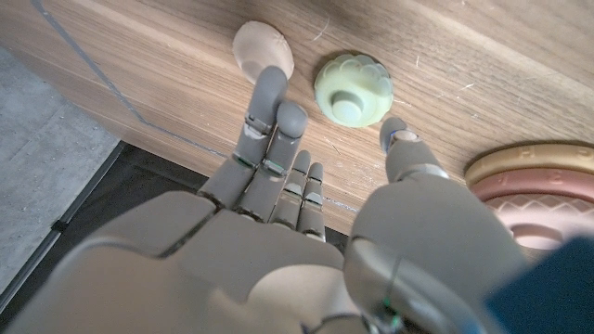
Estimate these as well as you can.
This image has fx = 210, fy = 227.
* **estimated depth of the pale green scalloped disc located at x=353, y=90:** 0.157 m
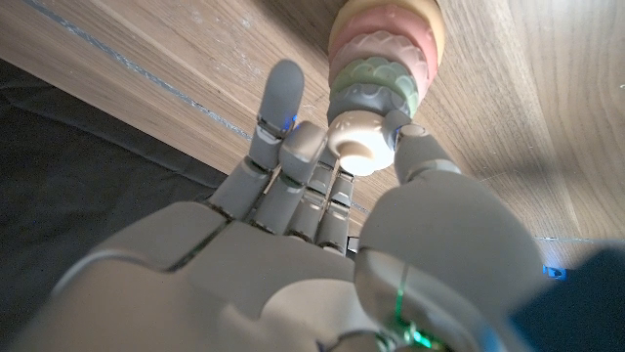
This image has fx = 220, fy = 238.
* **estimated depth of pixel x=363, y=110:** 0.128 m
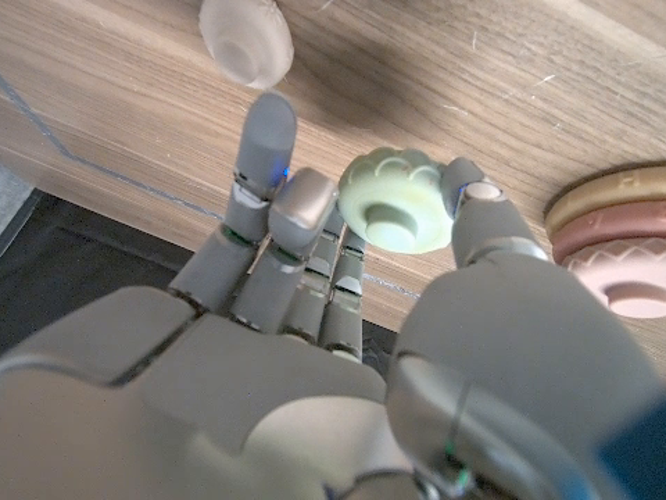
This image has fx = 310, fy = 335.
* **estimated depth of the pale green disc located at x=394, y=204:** 0.135 m
